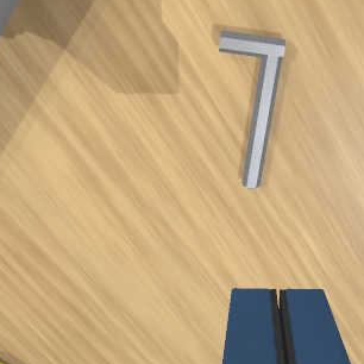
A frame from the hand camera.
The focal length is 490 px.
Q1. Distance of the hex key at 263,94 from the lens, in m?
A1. 0.175m

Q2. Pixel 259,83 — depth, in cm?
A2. 17.5cm

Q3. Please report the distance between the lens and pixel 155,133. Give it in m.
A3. 0.192m

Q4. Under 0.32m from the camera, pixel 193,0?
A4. yes

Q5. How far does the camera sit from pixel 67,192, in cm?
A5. 20.7cm

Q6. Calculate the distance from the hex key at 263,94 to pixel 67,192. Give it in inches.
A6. 3.5in

